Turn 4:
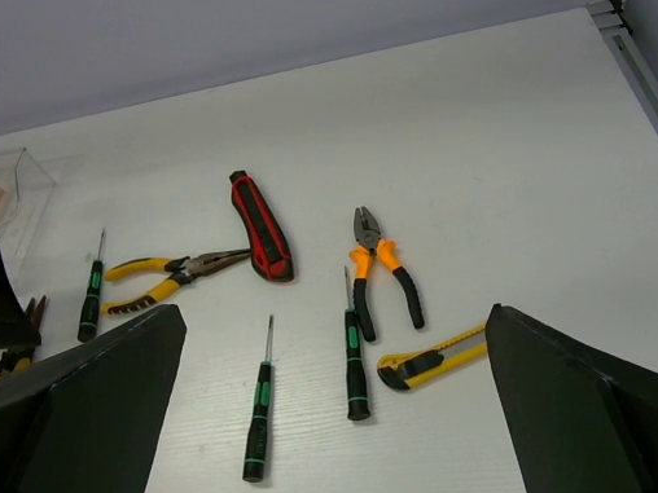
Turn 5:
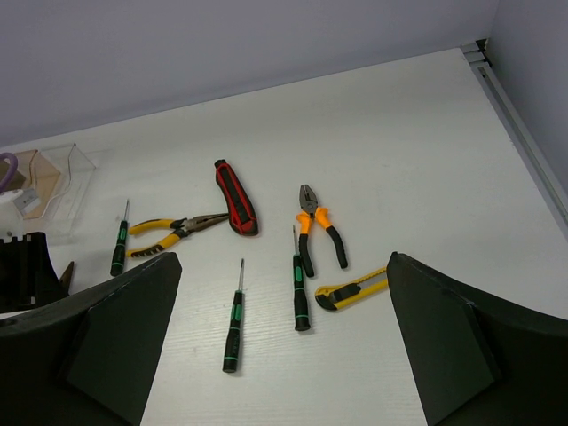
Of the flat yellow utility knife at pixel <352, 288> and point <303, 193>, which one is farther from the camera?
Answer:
point <303, 193>
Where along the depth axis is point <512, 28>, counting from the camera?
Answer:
537 millimeters
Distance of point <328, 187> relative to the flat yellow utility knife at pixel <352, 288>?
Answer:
162 millimeters
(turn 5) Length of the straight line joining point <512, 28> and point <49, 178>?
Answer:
855 millimeters
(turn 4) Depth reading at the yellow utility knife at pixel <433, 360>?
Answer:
410 millimeters
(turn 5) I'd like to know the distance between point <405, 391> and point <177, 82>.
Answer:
635 millimeters
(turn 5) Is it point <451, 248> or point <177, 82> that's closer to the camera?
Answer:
point <451, 248>
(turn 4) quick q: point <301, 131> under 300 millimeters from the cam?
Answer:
no
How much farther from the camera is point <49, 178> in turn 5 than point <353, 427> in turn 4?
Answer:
272 millimeters
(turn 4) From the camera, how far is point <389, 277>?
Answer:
473 millimeters
